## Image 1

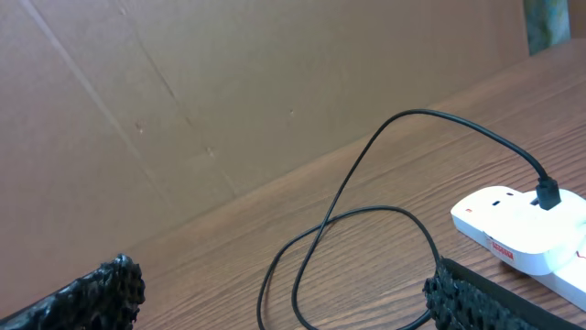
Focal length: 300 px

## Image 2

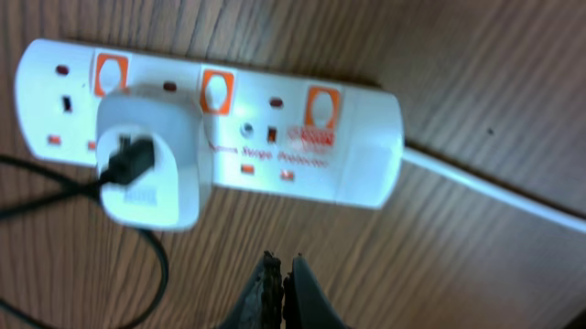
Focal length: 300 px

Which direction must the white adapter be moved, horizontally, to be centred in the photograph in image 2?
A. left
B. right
B
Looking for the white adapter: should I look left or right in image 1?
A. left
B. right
B
